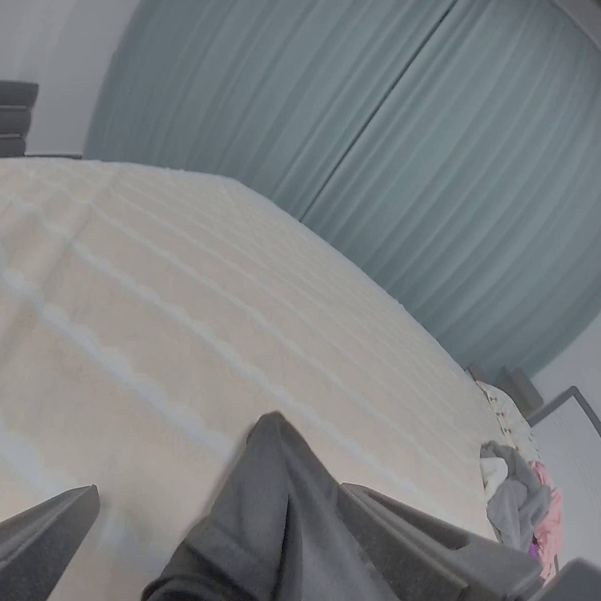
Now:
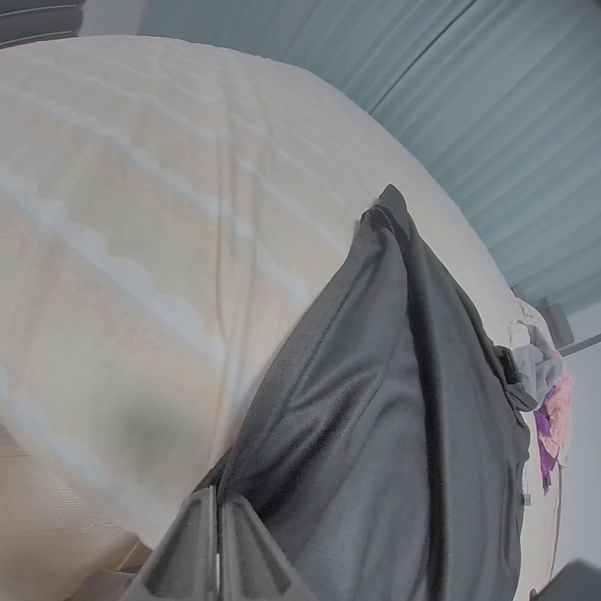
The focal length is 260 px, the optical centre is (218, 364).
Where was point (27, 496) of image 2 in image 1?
out of view
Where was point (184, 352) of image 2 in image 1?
out of view
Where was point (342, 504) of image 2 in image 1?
out of view
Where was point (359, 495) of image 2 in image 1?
out of view
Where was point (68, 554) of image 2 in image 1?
out of view
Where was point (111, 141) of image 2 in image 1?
out of view
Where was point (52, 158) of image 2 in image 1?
out of view
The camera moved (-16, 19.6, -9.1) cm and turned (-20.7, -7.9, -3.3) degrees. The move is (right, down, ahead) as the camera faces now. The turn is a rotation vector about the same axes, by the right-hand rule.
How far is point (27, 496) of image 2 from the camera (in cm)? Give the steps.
In image 1: out of view, so can't triangulate
Depth ≈ 39.8 cm
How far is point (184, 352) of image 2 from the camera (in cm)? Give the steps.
In image 1: out of view, so can't triangulate
Depth ≈ 11.2 cm
